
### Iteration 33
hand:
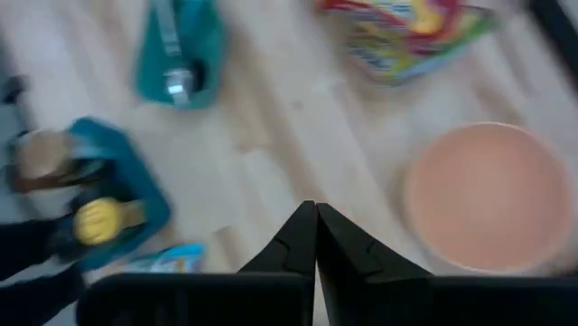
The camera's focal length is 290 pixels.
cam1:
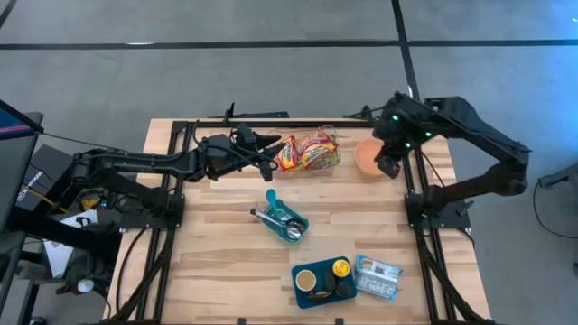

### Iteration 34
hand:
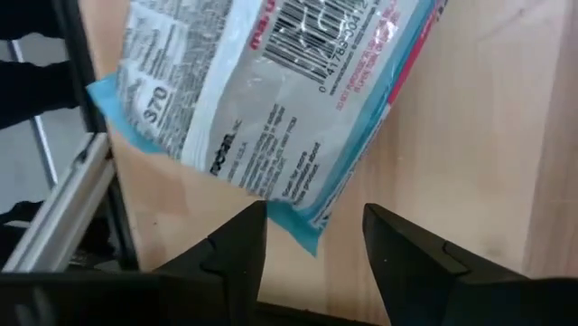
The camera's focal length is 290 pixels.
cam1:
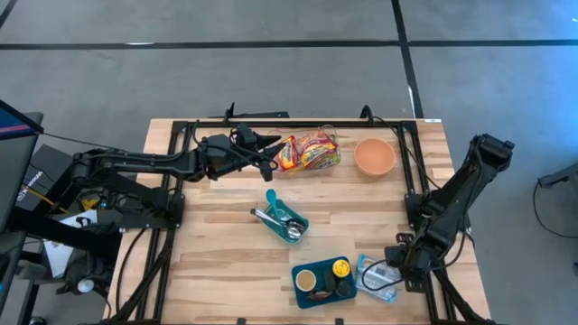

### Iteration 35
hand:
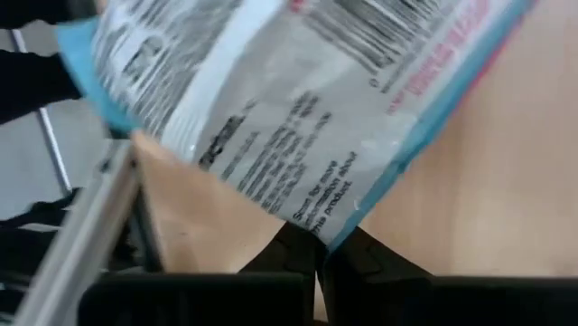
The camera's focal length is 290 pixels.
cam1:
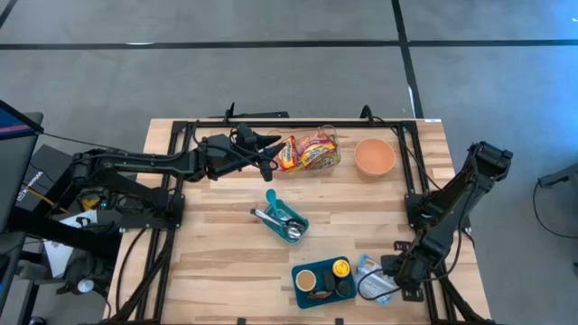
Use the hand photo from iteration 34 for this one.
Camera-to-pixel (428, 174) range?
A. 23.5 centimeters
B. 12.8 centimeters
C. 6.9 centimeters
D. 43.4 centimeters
B
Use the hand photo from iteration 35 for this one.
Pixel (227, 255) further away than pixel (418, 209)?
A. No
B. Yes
B
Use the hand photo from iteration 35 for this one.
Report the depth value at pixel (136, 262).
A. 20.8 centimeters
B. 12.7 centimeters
A
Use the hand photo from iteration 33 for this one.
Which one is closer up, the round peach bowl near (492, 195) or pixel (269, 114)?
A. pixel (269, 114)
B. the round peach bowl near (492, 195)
B
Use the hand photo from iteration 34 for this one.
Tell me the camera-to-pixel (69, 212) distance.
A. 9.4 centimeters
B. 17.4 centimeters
B
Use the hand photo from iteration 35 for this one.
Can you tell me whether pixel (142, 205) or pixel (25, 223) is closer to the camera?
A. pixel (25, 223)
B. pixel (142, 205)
B
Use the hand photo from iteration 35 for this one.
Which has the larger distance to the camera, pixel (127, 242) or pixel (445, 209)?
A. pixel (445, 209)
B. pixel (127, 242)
B
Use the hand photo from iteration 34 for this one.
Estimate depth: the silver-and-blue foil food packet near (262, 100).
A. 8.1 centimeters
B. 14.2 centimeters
A
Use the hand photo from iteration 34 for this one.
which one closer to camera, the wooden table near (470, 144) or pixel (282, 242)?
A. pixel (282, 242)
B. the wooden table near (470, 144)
B
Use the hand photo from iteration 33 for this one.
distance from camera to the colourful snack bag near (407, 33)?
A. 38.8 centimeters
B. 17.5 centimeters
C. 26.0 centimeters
C
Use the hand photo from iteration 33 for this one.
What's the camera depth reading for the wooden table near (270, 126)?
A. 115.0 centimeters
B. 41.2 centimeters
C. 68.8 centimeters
B
